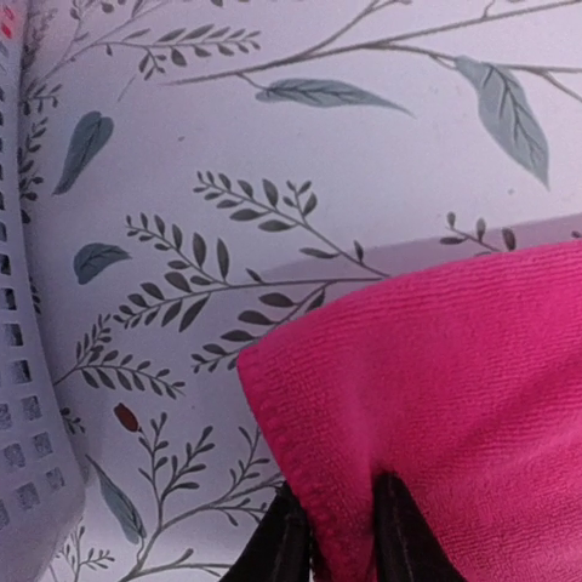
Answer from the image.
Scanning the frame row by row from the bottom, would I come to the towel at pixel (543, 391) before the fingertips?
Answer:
No.
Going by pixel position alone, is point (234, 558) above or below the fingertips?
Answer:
Below.
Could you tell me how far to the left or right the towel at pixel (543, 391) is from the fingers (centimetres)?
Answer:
Right by 4.7 centimetres.
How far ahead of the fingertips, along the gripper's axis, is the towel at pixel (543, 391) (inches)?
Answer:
0.2 inches.
